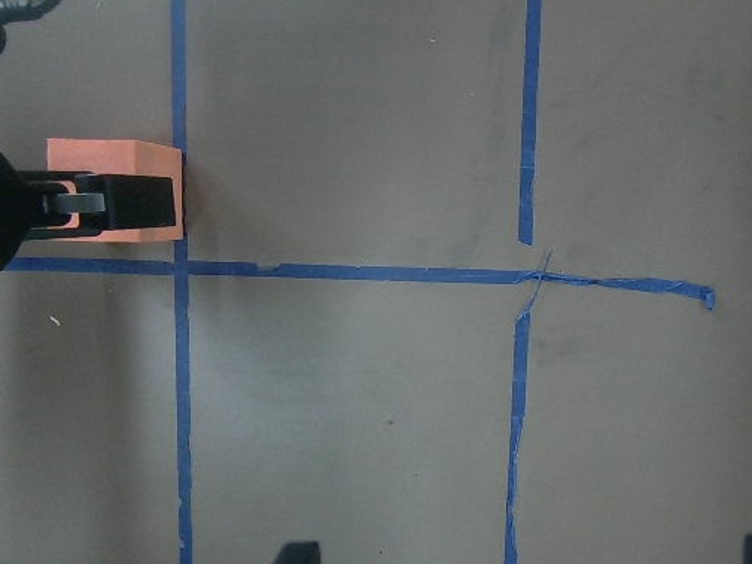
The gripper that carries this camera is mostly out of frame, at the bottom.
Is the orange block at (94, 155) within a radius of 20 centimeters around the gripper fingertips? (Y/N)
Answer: N
